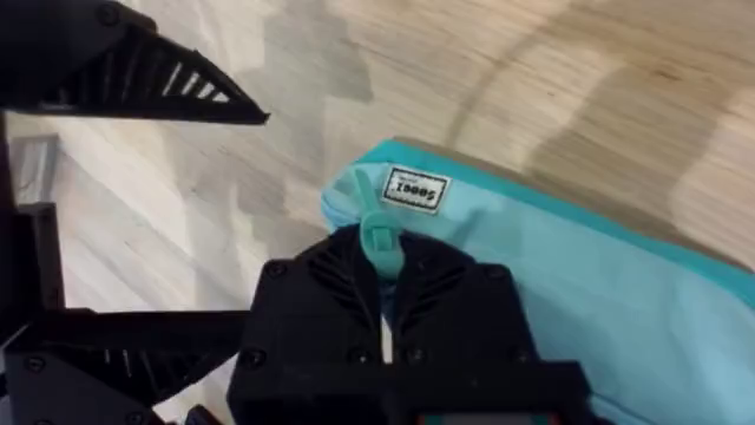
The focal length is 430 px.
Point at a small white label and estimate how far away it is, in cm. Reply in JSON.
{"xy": [415, 188], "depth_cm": 22.4}
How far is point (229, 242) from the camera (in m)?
0.36
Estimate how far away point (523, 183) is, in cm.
24.1
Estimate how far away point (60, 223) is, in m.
0.48
